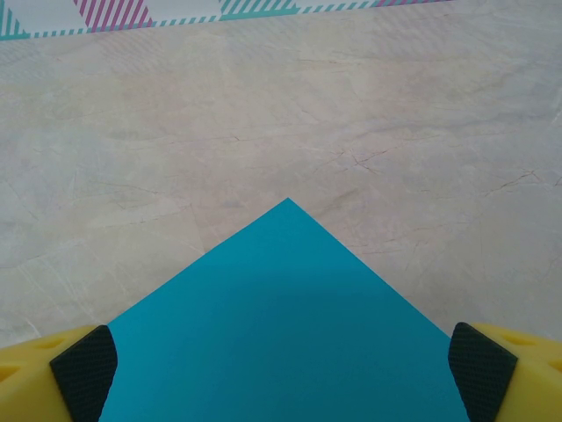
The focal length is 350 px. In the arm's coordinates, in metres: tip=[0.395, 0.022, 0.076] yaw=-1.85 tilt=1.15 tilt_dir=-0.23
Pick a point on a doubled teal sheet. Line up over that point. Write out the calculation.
Doubled teal sheet: at (277, 327)
Spot straight below the gripper: (299, 395)
Error right in the picture ≈ -0.010 m
Error up in the picture ≈ 0.030 m
Picture right, in the arm's axes = (cos(yaw), sin(yaw)) = (cos(-1.85), sin(-1.85)) = (-0.276, -0.961)
Picture up, in the arm's axes = (-sin(yaw), cos(yaw)) = (0.961, -0.276)
Move = error right × picture right + error up × picture up = -0.010 × (-0.276, -0.961) + 0.030 × (0.961, -0.276) = (0.032, 0.001) m
Target = tip + move = (0.395, 0.022) + (0.032, 0.001) = (0.427, 0.023) m
Distance to move = √(0.032² + 0.001²) = 0.032 m
Lined up before moving (within 0.02 m)? 0.032 ≥ 0.02, so no
